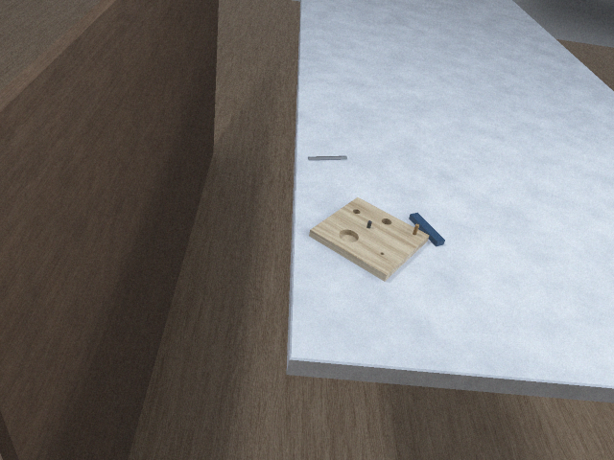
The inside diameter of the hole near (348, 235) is 28 mm.
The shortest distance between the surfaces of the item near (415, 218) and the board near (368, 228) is 5 mm.
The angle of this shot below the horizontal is 38 degrees.
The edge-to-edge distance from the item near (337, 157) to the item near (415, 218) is 174 mm.
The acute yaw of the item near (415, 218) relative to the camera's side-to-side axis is 64 degrees.
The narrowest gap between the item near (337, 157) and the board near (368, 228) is 123 mm.
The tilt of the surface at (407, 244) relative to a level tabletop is 0 degrees.
